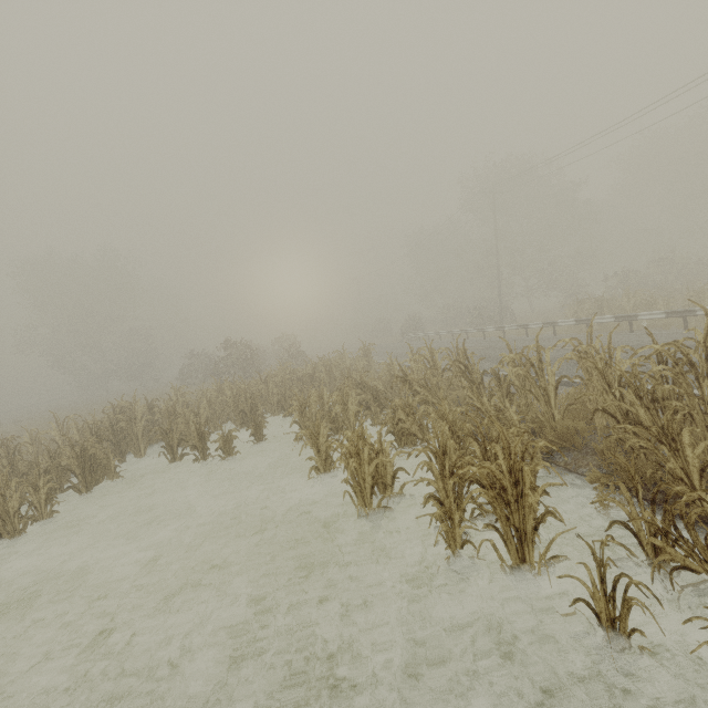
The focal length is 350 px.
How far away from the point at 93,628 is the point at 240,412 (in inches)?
314

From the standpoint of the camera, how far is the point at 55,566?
670 cm

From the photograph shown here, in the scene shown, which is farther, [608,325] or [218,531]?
[608,325]

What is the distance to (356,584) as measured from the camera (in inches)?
190

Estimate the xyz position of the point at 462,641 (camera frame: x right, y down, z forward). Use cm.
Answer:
(114, 300, 371)

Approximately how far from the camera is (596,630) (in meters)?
3.54

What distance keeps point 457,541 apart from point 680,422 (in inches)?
119

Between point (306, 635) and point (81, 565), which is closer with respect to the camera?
point (306, 635)

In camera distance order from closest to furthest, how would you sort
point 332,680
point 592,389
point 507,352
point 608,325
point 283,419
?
point 332,680 < point 592,389 < point 283,419 < point 507,352 < point 608,325

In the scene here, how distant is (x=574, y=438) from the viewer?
5793 millimetres

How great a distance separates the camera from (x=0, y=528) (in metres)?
7.10

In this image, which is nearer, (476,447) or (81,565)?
(476,447)

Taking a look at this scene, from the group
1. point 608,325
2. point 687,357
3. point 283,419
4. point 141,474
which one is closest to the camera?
point 687,357

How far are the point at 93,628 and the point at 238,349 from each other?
23.3 meters

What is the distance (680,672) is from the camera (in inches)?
119

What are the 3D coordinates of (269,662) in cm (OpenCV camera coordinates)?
(-93, 340, 391)

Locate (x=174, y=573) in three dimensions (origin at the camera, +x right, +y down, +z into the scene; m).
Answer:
(-3.00, 3.66, 5.90)

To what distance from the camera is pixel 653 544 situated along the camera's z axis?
355 centimetres
